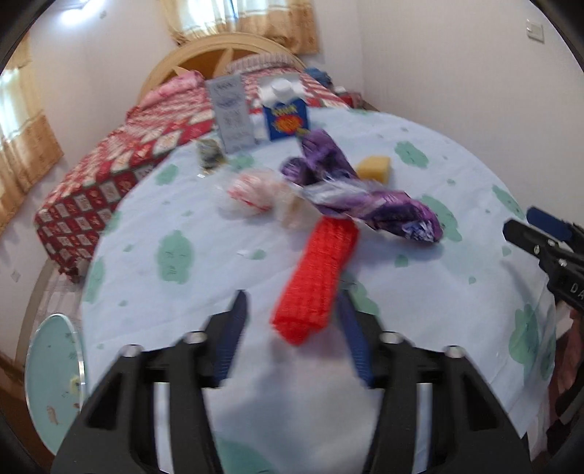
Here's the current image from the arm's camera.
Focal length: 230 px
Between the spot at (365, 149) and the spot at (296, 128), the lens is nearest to the spot at (365, 149).
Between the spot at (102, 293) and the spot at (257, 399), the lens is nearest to the spot at (257, 399).
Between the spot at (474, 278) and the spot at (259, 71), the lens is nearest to the spot at (474, 278).
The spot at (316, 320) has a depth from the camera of 111 mm.
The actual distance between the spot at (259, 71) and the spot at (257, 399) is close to 2149 mm.
